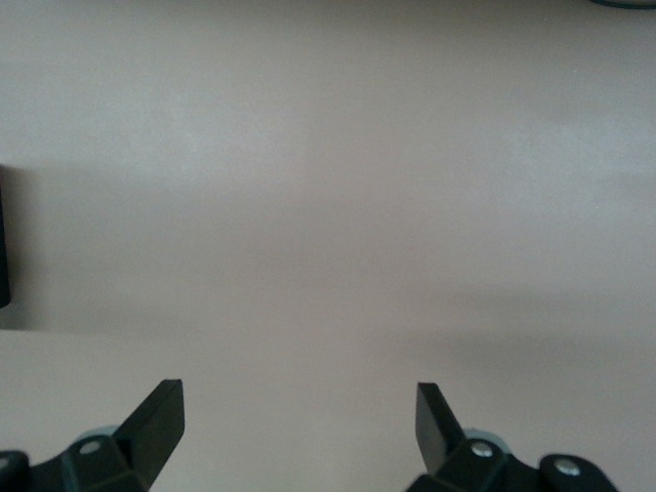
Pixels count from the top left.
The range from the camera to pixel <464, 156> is 569 millimeters.
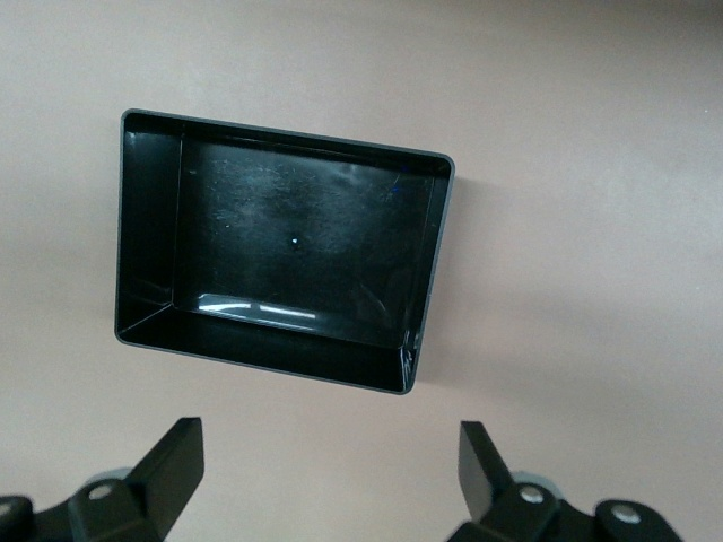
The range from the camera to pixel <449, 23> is 467 millimeters.
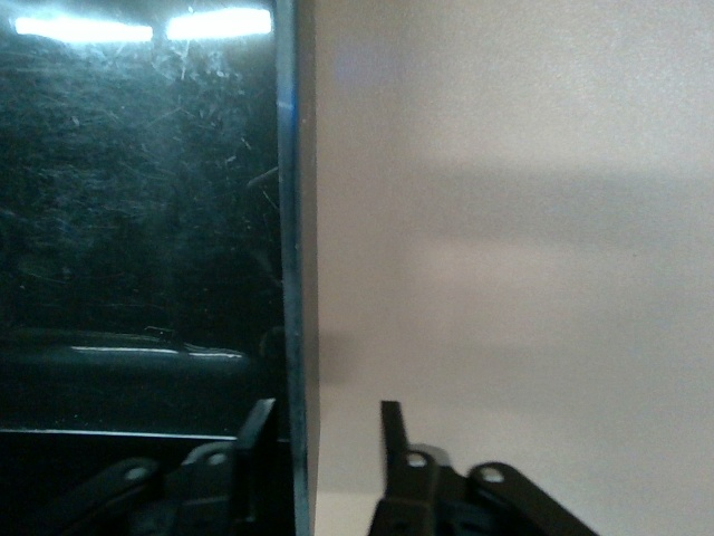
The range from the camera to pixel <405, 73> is 169 millimeters.
